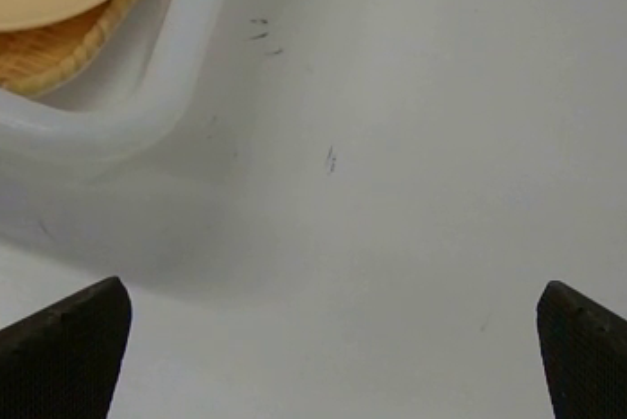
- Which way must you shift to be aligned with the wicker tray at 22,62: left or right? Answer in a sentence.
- The side of the gripper that the wicker tray at 22,62 is on is the left.
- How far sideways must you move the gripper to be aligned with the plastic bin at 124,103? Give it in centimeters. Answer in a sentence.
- With respect to the gripper tips, the lateral displacement of the plastic bin at 124,103 is 8.0 centimeters to the left.
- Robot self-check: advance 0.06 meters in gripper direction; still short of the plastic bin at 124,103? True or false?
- true
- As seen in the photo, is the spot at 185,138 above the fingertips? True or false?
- True.
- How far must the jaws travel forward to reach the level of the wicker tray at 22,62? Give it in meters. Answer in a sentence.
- Ignoring sideways offset, the wicker tray at 22,62 is ahead of the fingertips along the gripper's axis by 0.191 meters.
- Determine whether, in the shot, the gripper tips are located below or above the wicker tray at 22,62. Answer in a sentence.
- The gripper tips appear below the wicker tray at 22,62 in the shot.
